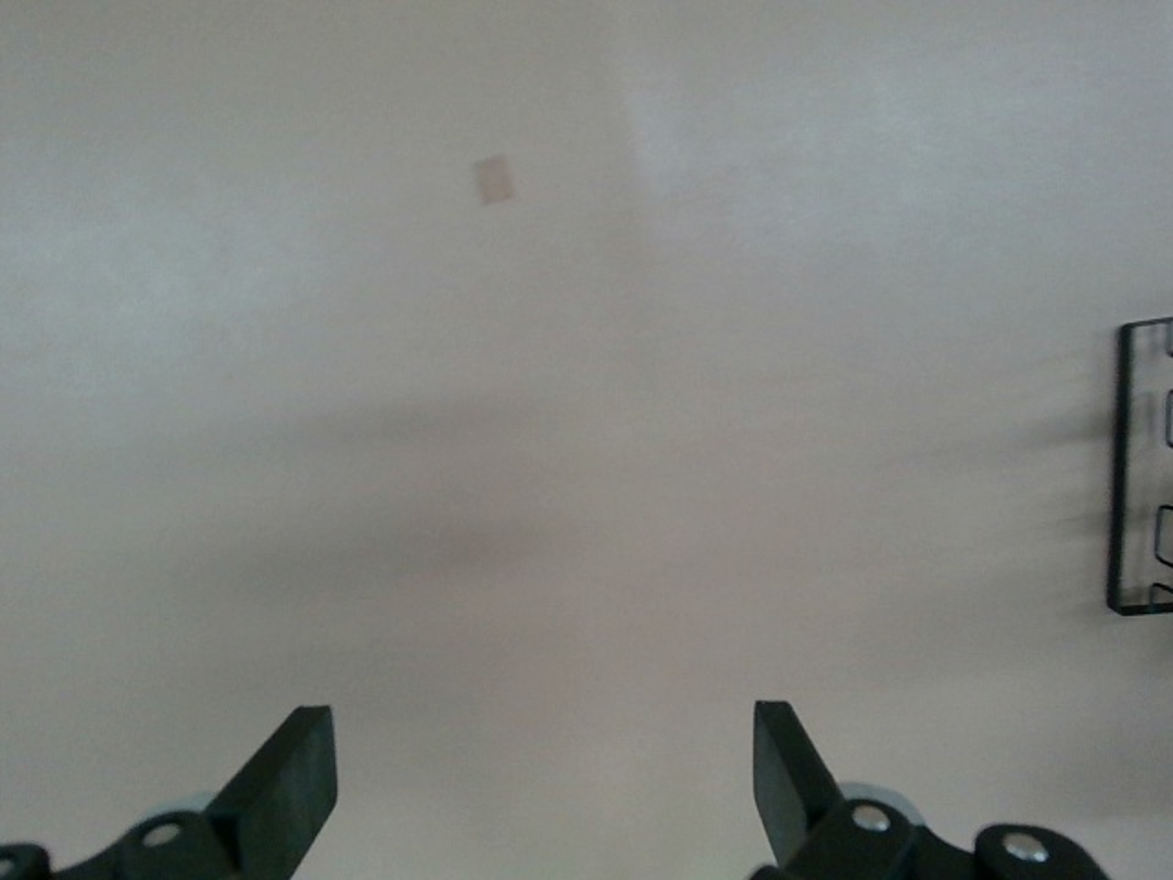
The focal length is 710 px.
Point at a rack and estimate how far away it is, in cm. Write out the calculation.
Position in the image: (1140, 468)
Endpoints: (1139, 321), (1139, 615)
Size in the image = 615 - 321 = 294 px
True size ≈ 23.2 cm
Depth = focal length × true size / size in the image = 710 × 23.2 / 294 = 56.0 cm
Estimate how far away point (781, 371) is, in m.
0.524
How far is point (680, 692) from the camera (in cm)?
59.2
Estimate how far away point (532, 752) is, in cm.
61.2
